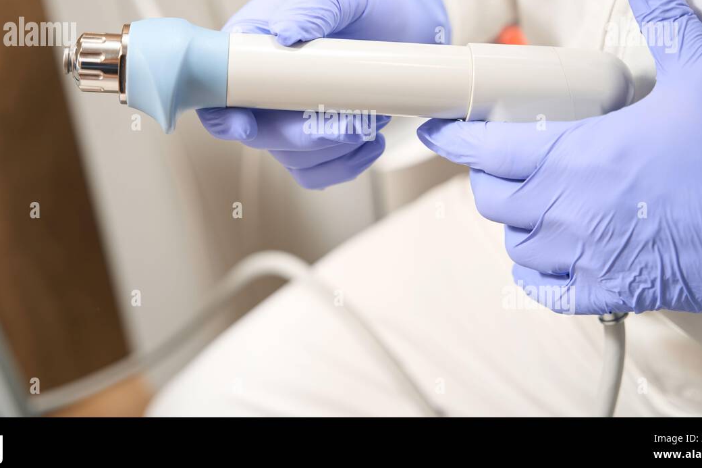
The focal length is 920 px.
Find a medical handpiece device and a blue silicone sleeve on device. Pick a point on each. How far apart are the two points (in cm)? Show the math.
Medical handpiece device: at (344, 75), depth ≈ 35.5 cm
Blue silicone sleeve on device: at (175, 68), depth ≈ 34.2 cm
Difference in the image plane ≈ 6.3 cm
Depth difference = 35.5 − 34.2 = 1.3 cm
Distance = √(difference in the image plane² + depth difference²) = √(6.3² + 1.3²) = 6.4 cm
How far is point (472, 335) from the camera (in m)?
0.480
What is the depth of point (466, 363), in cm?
47.1
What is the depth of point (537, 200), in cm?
38.2
